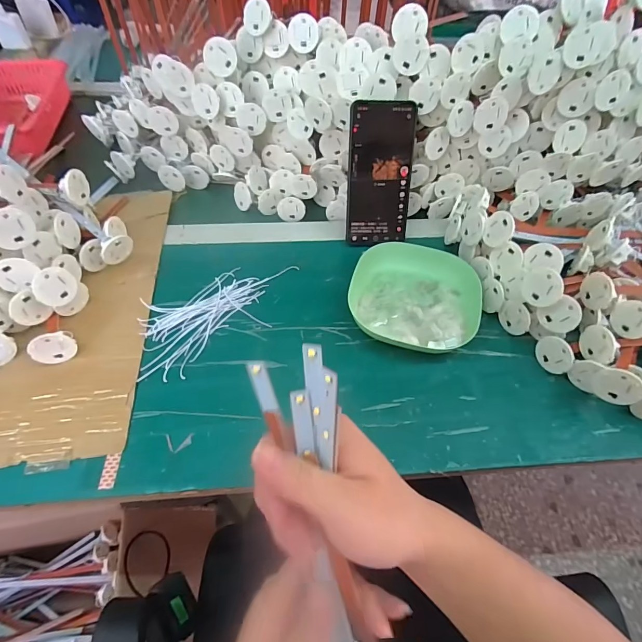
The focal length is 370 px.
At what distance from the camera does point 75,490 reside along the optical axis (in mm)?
311

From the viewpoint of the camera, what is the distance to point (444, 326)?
0.402 metres

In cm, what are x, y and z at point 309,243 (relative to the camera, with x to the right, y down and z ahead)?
(-1.6, -10.3, 49.1)

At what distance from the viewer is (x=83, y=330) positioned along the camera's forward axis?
1.299 feet

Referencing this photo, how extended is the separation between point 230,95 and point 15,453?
0.451m

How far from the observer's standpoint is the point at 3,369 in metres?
0.368

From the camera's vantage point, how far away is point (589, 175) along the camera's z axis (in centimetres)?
45.5

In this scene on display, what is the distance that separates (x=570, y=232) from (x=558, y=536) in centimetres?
84.4

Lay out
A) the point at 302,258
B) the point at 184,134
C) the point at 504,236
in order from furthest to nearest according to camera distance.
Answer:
the point at 184,134
the point at 302,258
the point at 504,236

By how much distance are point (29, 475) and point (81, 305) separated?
176mm

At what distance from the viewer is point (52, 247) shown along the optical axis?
0.395 metres

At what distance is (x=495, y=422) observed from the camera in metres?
0.359

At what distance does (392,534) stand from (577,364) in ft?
0.953

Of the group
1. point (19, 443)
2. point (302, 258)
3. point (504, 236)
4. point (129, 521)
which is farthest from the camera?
point (129, 521)

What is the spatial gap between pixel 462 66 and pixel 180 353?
44.2 cm

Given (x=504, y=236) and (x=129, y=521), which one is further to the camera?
(x=129, y=521)

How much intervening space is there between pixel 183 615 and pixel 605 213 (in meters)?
0.768

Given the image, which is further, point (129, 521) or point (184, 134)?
point (129, 521)

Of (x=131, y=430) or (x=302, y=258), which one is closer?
(x=131, y=430)

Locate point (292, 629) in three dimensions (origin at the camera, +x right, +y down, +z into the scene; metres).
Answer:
(-0.017, 0.182, 0.218)

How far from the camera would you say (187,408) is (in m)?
0.356

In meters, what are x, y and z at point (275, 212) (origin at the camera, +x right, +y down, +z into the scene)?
(-0.066, -0.155, 0.528)

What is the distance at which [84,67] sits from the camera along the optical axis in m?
0.754
